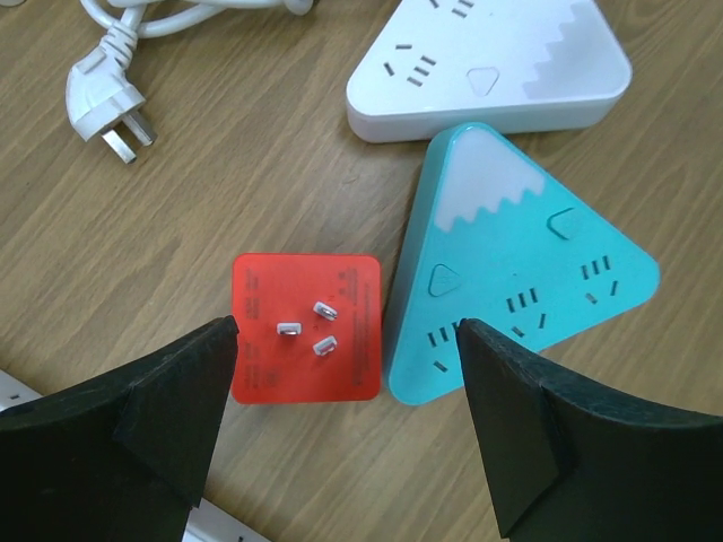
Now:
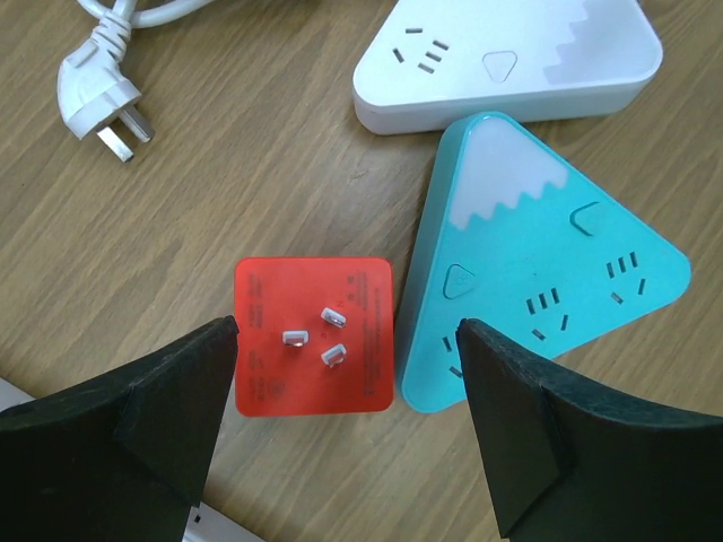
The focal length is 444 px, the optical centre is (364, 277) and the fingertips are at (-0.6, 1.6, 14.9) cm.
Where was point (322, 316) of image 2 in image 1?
[314, 310]
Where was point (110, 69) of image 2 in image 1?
[116, 75]
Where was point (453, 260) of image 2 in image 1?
[438, 260]
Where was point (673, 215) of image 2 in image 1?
[645, 223]
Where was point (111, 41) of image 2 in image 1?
[118, 49]
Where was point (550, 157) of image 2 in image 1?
[529, 166]
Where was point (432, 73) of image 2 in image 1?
[420, 86]
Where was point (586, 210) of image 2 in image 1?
[562, 215]
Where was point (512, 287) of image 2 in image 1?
[493, 286]
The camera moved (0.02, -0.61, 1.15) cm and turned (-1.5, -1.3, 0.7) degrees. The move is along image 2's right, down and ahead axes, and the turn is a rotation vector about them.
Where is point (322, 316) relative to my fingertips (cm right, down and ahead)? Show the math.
In image 1: (314, 310)
Lens distortion: small
With the camera's turn undone = (314, 310) rotated by (1.5, 1.3, -0.7) degrees = (325, 299)
Disparity in y = 299 - 316 = -17 px
Pixels from centre = 299 - 277 = 22 px
Depth = (focal length * move down - pixels from centre * move ahead) / disparity = (444 * (-0.61) - 22 * 1.15) / (-17) = (-270.84 - 25.3) / (-17) = -296.14 / (-17) = 17.4 cm
Right of the camera = (x - centre x) * depth / focal length = (322 - 364) * 17.4 / 444 = -1.6 cm
Down from the camera = (y - centre y) * depth / focal length = (316 - 277) * 17.4 / 444 = 1.5 cm
Offset = (right, down, depth) - fingertips = (-1.6, 1.5, 17.4) - (-0.6, 1.6, 14.9) = (-1.0, -0.1, 2.5) cm
Is that point where the fingertips would close? no
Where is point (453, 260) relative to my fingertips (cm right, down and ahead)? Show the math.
In image 1: (438, 260)
Lens distortion: small
With the camera's turn undone = (438, 260) rotated by (1.5, 1.3, -0.7) degrees = (448, 247)
Disparity in y = 247 - 260 = -13 px
Pixels from centre = 247 - 277 = -30 px
Depth = (focal length * move down - pixels from centre * move ahead) / disparity = (444 * (-0.61) - (-30) * 1.15) / (-13) = (-270.84 - (-34.5)) / (-13) = -236.34 / (-13) = 18.2 cm
Right of the camera = (x - centre x) * depth / focal length = (453 - 364) * 18.2 / 444 = 3.6 cm
Down from the camera = (y - centre y) * depth / focal length = (260 - 277) * 18.2 / 444 = -0.7 cm
Offset = (right, down, depth) - fingertips = (3.6, -0.7, 18.2) - (-0.6, 1.6, 14.9) = (4.2, -2.3, 3.3) cm
Is that point where the fingertips would close? no
